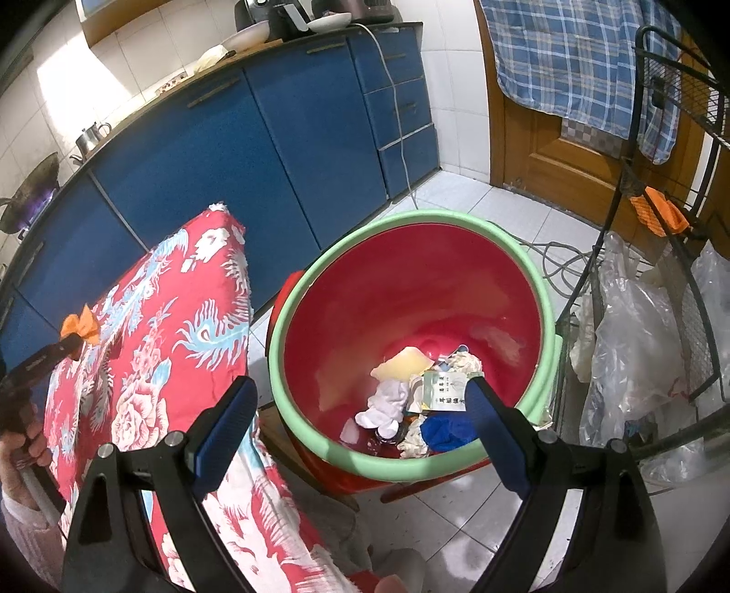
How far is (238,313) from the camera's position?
0.239 meters

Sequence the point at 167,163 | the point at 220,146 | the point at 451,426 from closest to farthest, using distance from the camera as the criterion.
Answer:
the point at 451,426 < the point at 167,163 < the point at 220,146

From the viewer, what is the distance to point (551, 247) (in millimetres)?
846

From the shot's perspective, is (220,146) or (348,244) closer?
(348,244)

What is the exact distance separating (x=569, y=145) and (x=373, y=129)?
753 millimetres

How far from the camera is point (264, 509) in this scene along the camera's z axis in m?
0.124

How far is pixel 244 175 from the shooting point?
677 millimetres

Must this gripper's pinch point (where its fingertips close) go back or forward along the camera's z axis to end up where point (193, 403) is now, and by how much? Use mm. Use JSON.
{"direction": "forward", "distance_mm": 51}

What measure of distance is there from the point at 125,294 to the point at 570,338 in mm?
939

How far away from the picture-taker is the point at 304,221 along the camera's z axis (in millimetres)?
909

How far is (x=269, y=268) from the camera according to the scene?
0.899 metres

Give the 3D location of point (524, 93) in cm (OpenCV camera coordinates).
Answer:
(55.9, -72.5, 64.5)

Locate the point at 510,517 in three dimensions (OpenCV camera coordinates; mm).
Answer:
(338, 494, 432)

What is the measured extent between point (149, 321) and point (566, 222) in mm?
1308

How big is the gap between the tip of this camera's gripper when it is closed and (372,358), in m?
0.295

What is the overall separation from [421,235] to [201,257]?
26.5cm

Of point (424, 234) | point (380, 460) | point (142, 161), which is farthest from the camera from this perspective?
point (142, 161)

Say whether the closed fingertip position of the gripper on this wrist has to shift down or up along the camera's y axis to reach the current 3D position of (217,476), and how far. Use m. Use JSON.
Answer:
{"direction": "down", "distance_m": 0.018}

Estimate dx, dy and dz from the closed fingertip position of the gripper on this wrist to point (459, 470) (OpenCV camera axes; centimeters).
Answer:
(5.9, 6.8, 1.5)

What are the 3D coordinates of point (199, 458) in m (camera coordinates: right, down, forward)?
(-0.047, 0.044, 0.061)

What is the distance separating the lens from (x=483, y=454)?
14.2 centimetres

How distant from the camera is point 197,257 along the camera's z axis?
30.8cm

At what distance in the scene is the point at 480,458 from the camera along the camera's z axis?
0.143m

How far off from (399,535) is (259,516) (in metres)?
0.559

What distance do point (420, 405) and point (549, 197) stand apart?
1103mm

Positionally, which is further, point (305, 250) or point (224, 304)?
point (305, 250)
